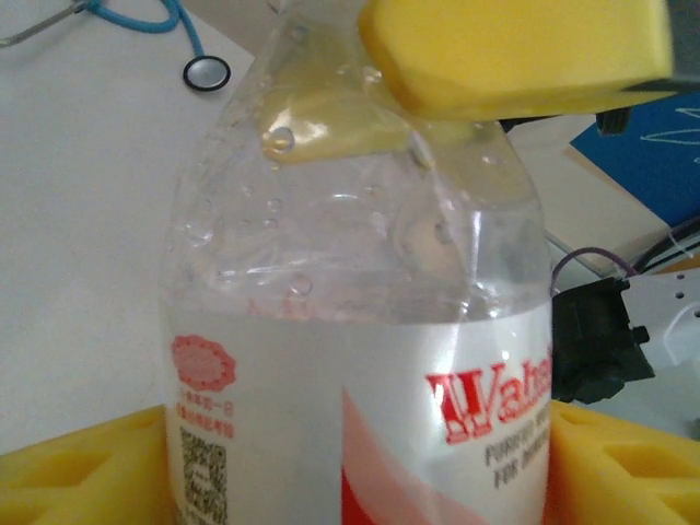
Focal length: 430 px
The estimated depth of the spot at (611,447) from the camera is 69 mm.
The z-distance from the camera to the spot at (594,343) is 344 mm.
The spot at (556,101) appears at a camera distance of 61 mm.
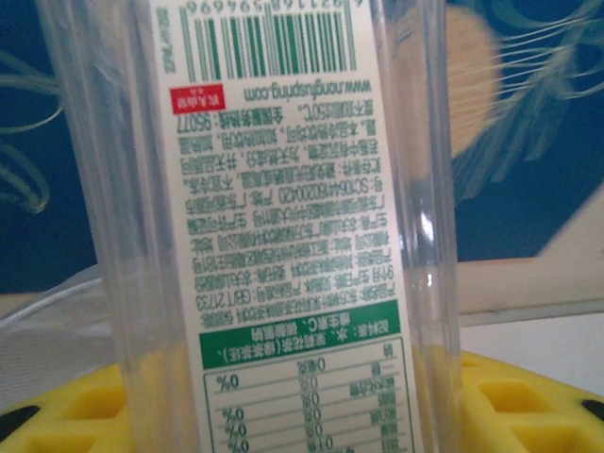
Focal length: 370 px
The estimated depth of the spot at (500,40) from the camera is 290 mm.
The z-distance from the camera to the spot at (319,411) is 63 mm.
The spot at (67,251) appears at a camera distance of 370 mm.
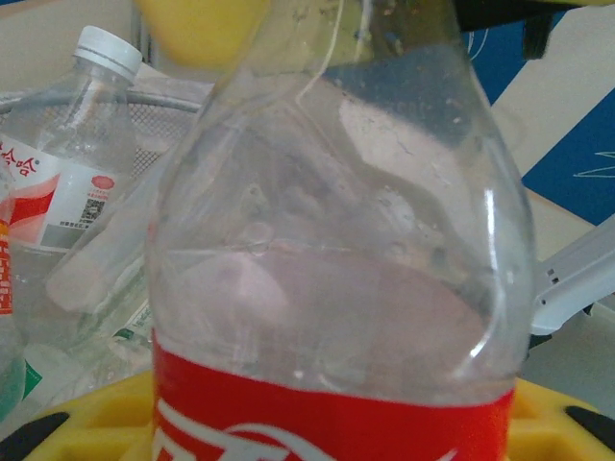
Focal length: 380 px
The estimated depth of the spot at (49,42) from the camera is 590 mm.
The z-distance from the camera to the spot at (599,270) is 366 mm.
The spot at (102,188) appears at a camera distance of 209 mm.
